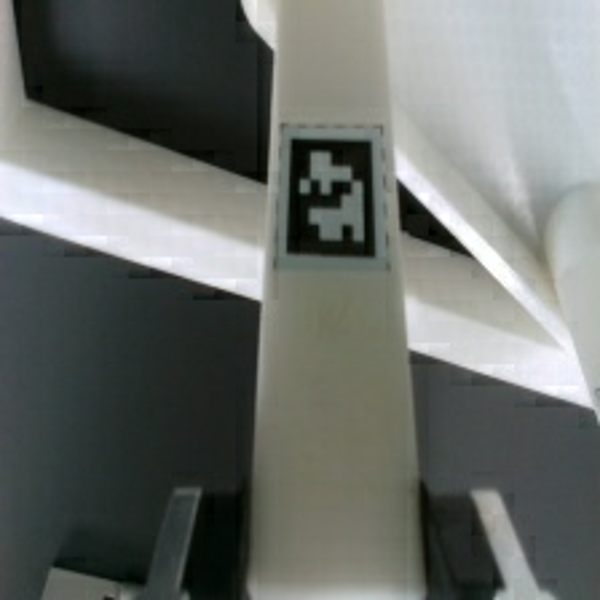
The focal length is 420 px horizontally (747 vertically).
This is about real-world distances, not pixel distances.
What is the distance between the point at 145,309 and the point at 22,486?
0.181 metres

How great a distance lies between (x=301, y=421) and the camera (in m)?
0.082

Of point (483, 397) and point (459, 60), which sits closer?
point (459, 60)

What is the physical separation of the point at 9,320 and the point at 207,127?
16.3cm

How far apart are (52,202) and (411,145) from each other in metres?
0.169

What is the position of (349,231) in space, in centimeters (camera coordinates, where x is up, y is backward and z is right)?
(0.8, -9.2, 1.0)

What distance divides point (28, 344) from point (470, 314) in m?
0.278

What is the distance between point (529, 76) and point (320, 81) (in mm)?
141

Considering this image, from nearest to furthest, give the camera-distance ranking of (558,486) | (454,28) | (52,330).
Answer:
(454,28)
(52,330)
(558,486)

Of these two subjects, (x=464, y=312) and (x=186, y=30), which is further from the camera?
(x=464, y=312)

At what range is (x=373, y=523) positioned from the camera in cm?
7.7

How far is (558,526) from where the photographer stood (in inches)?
13.91

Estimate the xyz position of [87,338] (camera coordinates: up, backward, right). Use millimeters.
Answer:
(-16, -279, -142)

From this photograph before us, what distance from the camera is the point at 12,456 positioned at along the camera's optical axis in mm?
335

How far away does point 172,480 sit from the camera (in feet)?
1.126

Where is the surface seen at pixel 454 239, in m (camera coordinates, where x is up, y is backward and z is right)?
(0.018, -0.238, 0.084)

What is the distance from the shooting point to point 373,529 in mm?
77

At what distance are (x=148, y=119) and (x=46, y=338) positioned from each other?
130mm

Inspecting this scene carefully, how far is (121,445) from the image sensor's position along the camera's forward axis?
326 millimetres

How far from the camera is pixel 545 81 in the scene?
0.198m

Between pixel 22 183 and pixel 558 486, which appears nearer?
pixel 22 183

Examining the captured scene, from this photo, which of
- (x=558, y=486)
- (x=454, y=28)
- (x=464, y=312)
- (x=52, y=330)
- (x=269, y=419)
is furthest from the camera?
(x=558, y=486)

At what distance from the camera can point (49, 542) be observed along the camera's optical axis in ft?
1.280
